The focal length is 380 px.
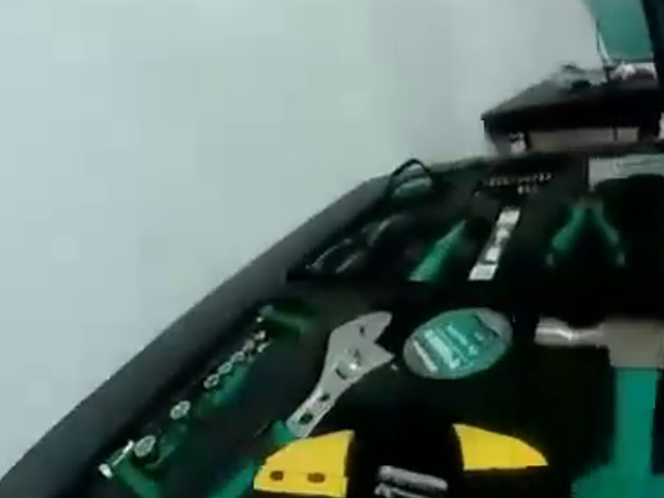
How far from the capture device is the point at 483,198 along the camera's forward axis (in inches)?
13.70

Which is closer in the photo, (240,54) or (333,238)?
(333,238)

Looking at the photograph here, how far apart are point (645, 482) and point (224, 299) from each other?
0.435 metres

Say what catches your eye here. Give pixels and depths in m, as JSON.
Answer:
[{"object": "open black toolbox", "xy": [362, 238], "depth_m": 0.377}, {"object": "round teal-faced tape measure", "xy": [454, 344], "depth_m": 0.171}, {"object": "silver adjustable wrench", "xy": [339, 367], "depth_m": 0.195}]

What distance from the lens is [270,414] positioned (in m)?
0.180

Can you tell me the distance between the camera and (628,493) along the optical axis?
0.069 metres

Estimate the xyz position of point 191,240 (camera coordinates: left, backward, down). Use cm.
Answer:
(19.8, -50.9, -1.4)

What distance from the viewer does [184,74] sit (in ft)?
1.607

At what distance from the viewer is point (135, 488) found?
0.156 metres

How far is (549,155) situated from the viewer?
40.2cm

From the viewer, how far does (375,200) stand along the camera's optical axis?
469 millimetres

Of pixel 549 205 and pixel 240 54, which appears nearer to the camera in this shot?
pixel 549 205

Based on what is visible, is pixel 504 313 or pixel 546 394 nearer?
pixel 546 394

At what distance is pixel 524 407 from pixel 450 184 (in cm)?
34.2

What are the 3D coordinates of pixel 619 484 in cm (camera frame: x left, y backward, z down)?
(-8.4, -7.4, 7.3)

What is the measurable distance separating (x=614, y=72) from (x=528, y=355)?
147.6 cm

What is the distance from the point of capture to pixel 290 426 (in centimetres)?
16.6

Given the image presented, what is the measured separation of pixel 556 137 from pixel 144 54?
51.46 inches
